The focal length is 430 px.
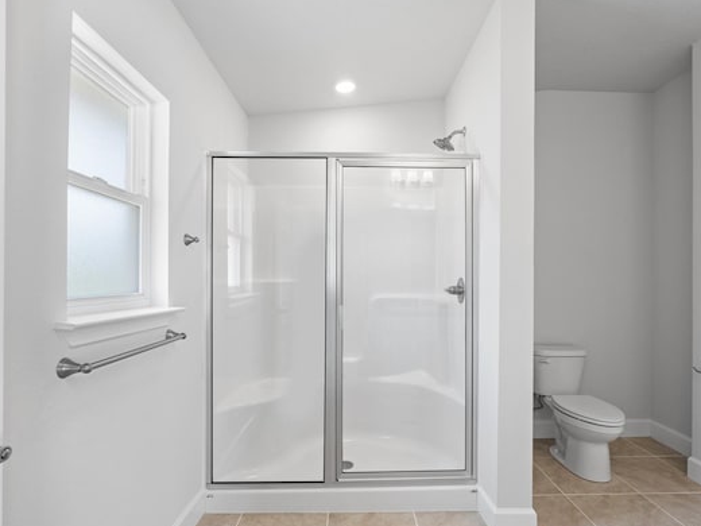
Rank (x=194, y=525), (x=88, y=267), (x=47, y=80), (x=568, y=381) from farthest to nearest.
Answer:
1. (x=568, y=381)
2. (x=194, y=525)
3. (x=88, y=267)
4. (x=47, y=80)

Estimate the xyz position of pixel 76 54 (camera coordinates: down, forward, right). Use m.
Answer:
(-0.65, 1.41, -0.86)

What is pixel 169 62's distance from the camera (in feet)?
6.18

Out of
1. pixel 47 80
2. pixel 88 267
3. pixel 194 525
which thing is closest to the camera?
pixel 47 80

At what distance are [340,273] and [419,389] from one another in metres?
0.78

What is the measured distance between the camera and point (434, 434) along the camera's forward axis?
7.72ft

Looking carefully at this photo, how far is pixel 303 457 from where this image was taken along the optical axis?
230 centimetres

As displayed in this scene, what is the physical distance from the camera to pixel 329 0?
2010 mm

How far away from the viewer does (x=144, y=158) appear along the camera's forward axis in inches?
71.8

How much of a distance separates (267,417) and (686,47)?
327 centimetres

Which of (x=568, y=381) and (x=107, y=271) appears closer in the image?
(x=107, y=271)

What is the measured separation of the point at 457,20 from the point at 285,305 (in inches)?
67.4

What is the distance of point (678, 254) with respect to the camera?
2925 mm

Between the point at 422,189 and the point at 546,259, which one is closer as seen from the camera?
the point at 422,189

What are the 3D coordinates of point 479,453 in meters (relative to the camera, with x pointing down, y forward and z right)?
(0.99, 2.20, 0.67)

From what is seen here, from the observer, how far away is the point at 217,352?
2.30 metres

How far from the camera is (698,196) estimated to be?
2.45 m

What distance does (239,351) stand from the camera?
2.34 meters

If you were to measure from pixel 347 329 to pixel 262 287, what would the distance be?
0.51 meters

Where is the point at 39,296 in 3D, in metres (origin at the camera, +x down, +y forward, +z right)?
(0.08, 1.12, -0.78)

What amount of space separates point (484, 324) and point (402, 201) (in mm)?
784

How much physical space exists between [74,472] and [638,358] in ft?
11.4
